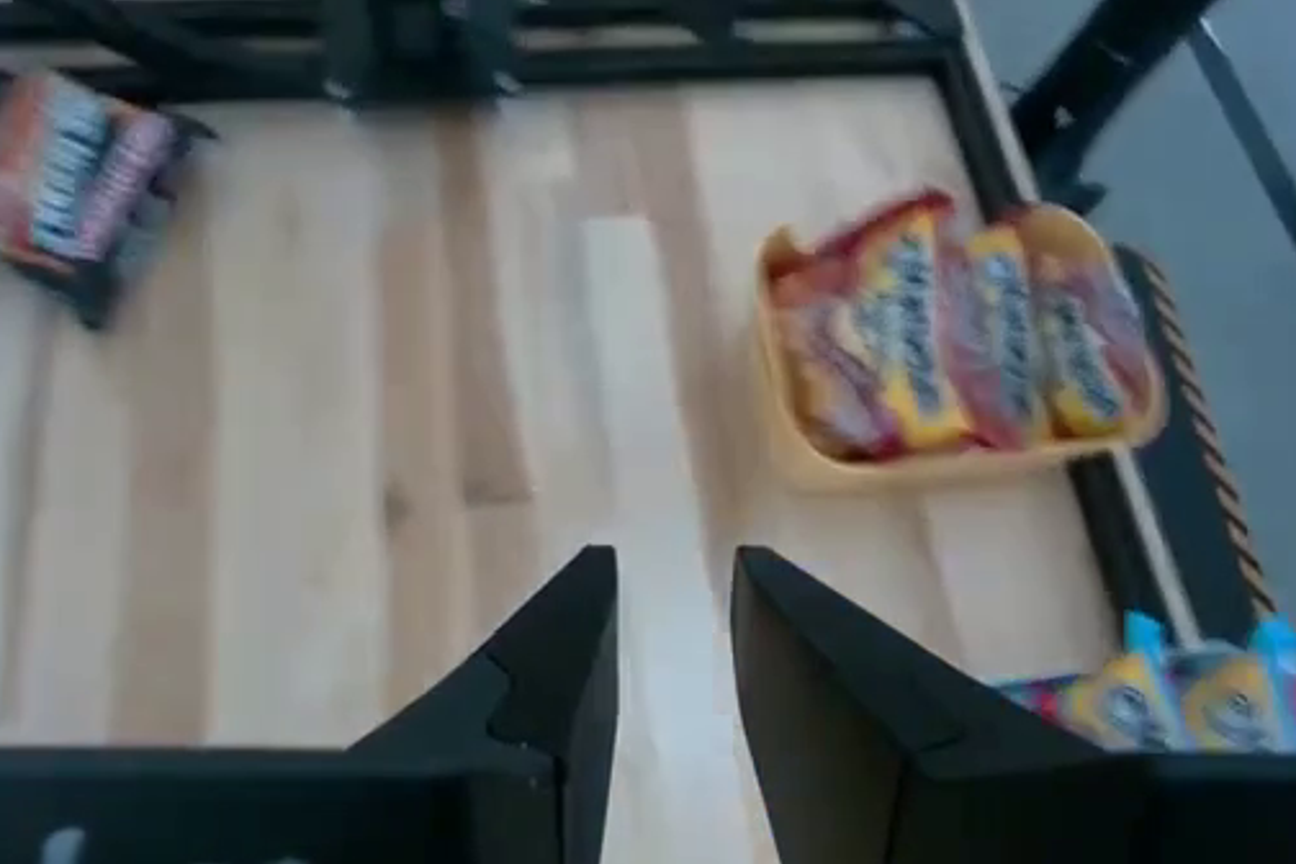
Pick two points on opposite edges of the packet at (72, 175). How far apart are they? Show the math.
Real span ≈ 11.3 cm
Edges: (22, 273), (113, 97)
Span in the image = √((113 - 22)² + (273 - 97)²) = 198 px
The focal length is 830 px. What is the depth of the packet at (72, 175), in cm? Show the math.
Distance from the camera = focal length × real span / span in the image = 830 × 11.3 / 198 = 47.4 cm
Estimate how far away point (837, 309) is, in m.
0.410
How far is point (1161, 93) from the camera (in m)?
1.788
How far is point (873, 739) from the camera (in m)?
0.064
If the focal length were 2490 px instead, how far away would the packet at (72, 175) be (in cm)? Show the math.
Distance from the camera = focal length × real span / span in the image = 2490 × 11.3 / 198 = 142.1 cm
